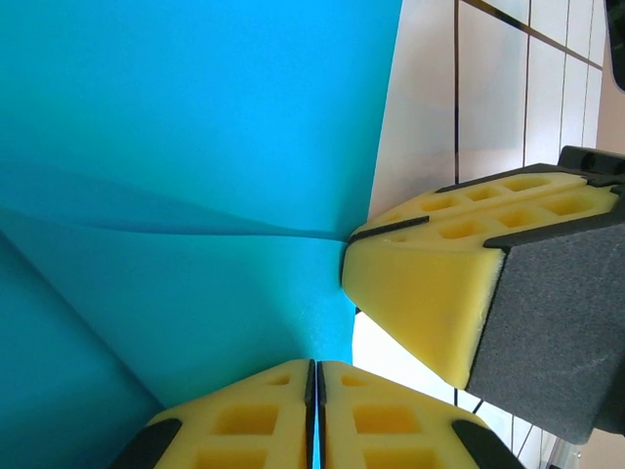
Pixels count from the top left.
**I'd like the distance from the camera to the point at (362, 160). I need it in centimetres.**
11.1 centimetres or so.

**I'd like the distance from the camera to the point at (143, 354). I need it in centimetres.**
6.9 centimetres or so.

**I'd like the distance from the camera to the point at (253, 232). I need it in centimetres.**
8.5 centimetres or so.

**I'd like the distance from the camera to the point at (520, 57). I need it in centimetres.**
20.8 centimetres or so.

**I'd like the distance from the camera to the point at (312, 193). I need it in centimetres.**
9.7 centimetres or so.

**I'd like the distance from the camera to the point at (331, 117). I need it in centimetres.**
10.0 centimetres or so.

